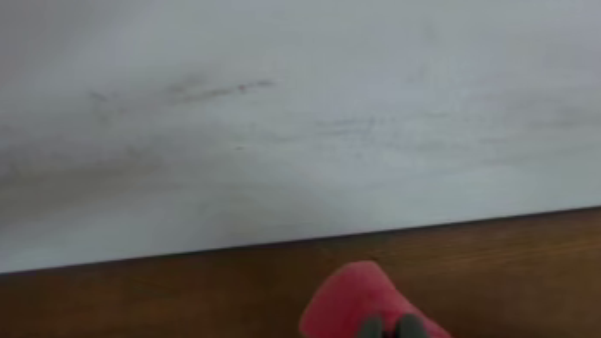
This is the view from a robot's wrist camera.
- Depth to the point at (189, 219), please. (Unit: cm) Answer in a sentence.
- In camera coordinates, the point at (189, 219) has a depth of 32 cm.
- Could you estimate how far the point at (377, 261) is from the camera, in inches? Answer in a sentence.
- The point at (377, 261) is at a depth of 13 in.
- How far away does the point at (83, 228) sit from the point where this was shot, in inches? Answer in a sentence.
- The range from the camera to the point at (83, 228) is 13 in.
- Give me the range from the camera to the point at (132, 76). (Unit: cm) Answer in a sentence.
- The point at (132, 76) appears at a camera distance of 20 cm.
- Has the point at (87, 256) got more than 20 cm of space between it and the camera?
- yes
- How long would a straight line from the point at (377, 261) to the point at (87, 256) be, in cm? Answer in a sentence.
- The distance of the point at (377, 261) from the point at (87, 256) is about 17 cm.
